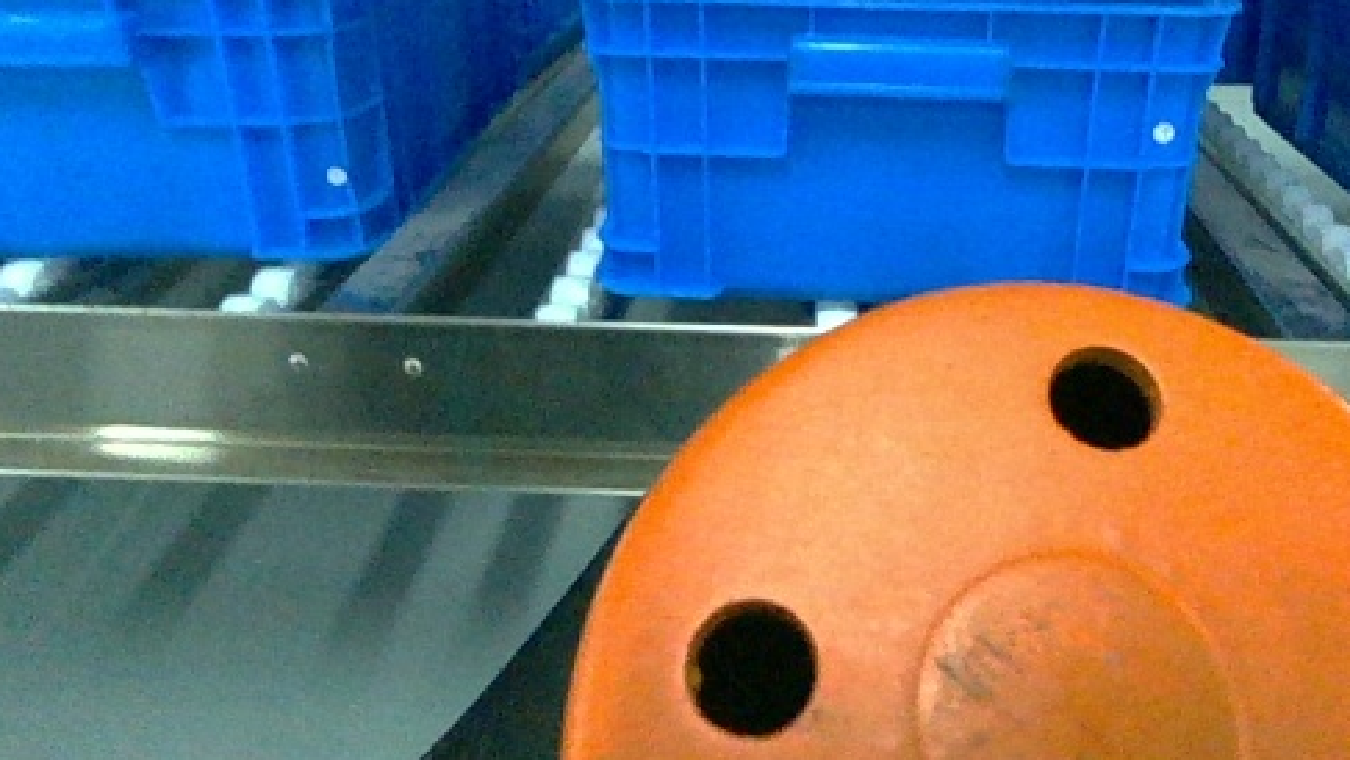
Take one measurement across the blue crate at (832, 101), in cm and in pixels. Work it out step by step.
Actual size ≈ 29.1 cm
Endpoints: (602, 101), (1201, 101)
Size in the image = 1201 - 602 = 599 px
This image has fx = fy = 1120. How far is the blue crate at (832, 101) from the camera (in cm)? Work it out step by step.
Depth = focal length * actual size / size in the image = 1120 * 29.1 / 599 = 54.4 cm
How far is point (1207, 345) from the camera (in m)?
0.085
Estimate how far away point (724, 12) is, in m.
0.522
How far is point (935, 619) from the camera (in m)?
0.074
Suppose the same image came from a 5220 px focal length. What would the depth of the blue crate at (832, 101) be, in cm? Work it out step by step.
Depth = focal length * actual size / size in the image = 5220 * 29.1 / 599 = 253.6 cm
